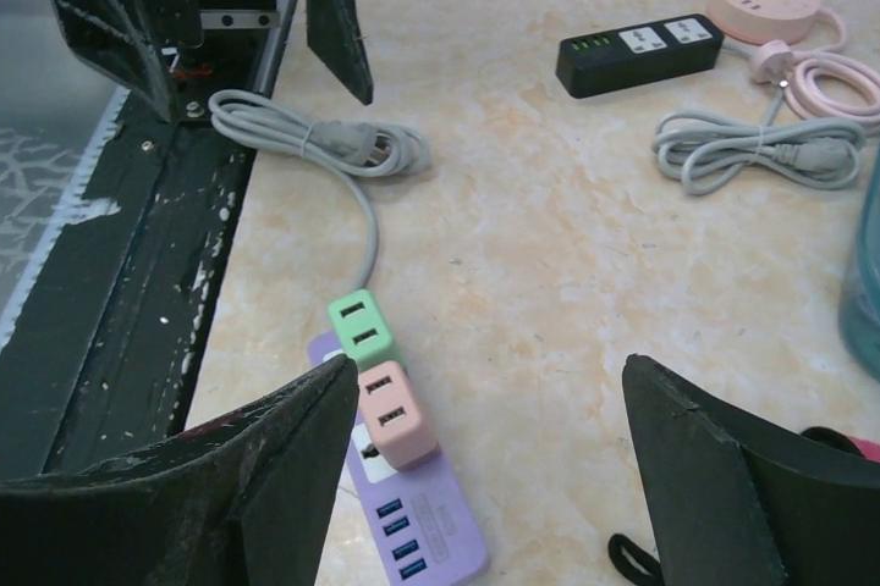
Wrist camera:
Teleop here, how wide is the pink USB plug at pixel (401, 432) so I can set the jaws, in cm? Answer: 2.6
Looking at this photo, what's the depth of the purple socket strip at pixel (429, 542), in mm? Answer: 259
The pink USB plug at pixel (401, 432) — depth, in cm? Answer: 23.9
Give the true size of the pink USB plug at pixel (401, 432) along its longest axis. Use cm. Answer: 5.2
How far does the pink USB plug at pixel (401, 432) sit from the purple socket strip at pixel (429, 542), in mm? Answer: 63
